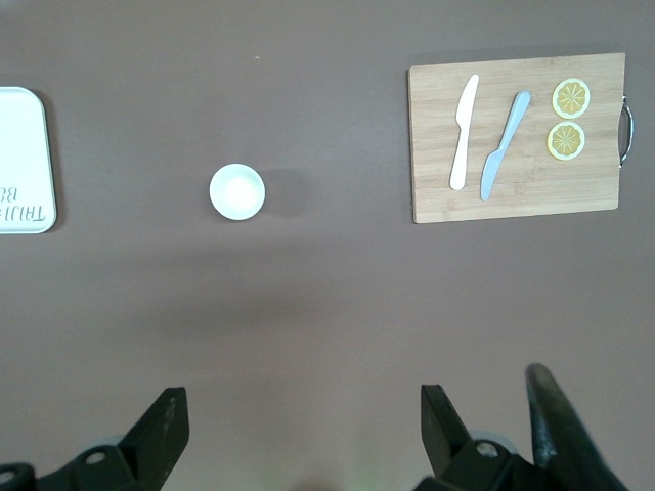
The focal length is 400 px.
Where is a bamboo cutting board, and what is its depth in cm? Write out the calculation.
Pixel: (535, 183)
Opposite edges: (411, 144), (617, 132)
Size in the image = √((617 − 411)² + (144 − 132)²) = 206 px
True size ≈ 32.7 cm
Distance = focal length × true size ÷ size in the image = 400 × 32.7 ÷ 206 = 63.5 cm
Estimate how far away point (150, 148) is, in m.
0.616
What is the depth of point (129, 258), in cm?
64.0
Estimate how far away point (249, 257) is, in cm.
64.4
